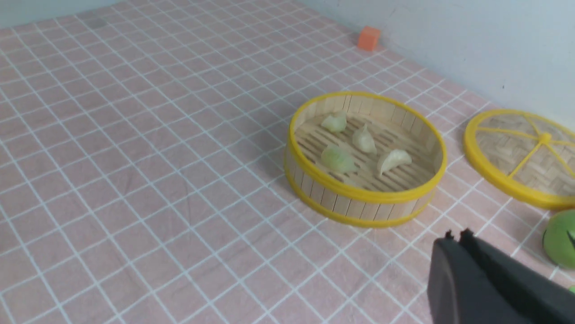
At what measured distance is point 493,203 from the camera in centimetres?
59.4

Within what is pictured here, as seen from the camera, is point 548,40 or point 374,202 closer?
point 374,202

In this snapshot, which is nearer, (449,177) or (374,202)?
(374,202)

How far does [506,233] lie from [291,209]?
0.295 m

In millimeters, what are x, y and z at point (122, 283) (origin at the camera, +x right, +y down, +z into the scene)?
(-190, 125, 450)

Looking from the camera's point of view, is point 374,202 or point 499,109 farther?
point 499,109

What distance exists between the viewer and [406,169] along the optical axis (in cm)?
56.4

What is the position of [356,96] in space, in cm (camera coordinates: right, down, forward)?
(9.3, -11.1, 62.4)

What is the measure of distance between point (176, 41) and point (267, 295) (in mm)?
580

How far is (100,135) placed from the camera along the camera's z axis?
0.612m

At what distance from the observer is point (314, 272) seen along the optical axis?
1.577ft

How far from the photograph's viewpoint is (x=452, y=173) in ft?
2.067

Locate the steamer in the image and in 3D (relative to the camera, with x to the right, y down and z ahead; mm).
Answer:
(366, 198), at (85, 35, 492)

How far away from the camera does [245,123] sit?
65.9 centimetres

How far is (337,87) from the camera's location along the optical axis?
0.759m

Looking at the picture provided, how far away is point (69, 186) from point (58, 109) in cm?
17.5

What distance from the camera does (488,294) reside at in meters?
0.084

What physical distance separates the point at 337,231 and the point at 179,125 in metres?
0.303
